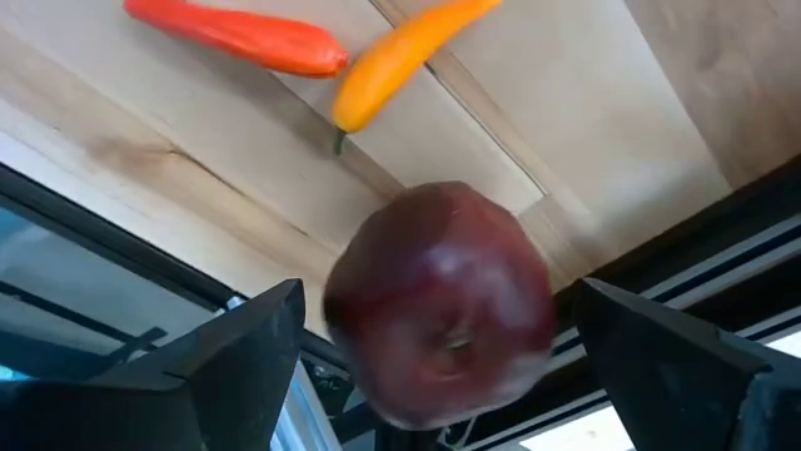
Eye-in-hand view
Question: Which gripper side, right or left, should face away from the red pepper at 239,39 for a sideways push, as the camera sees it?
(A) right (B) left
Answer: (A)

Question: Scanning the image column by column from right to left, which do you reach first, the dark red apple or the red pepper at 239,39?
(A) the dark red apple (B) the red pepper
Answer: (A)

